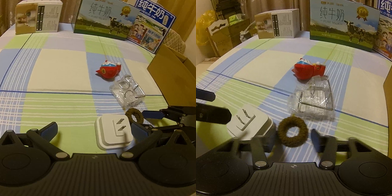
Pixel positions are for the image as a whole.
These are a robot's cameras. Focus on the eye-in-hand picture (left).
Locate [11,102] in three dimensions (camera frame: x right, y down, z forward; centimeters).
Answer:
(-16.9, 1.0, 17.2)

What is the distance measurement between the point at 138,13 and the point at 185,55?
679mm

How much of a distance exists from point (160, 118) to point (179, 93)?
0.13 meters

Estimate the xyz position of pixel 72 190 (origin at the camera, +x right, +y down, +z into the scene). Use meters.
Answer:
(-0.011, 0.040, 0.036)

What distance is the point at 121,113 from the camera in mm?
242

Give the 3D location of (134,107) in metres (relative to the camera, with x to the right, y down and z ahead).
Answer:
(0.091, 0.023, 0.268)

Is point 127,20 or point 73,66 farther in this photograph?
point 127,20

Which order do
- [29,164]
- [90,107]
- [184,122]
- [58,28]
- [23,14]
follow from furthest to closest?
[58,28] → [23,14] → [90,107] → [184,122] → [29,164]

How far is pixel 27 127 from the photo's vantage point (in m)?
0.16

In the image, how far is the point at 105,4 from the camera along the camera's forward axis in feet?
1.10

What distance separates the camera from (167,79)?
31.7cm

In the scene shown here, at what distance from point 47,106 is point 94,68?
0.555 feet

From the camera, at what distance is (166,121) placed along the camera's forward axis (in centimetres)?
27.2

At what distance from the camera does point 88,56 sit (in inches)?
13.19

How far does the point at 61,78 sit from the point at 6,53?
210 mm

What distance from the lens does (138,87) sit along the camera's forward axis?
274 millimetres

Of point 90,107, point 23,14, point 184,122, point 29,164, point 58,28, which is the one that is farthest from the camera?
point 58,28

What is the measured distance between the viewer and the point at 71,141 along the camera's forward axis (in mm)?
174

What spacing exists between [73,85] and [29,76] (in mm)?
109

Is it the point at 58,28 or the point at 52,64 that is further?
the point at 58,28

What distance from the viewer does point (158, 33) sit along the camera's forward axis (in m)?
0.47

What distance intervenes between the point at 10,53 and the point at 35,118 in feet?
0.78

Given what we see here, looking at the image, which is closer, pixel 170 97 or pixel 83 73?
pixel 83 73
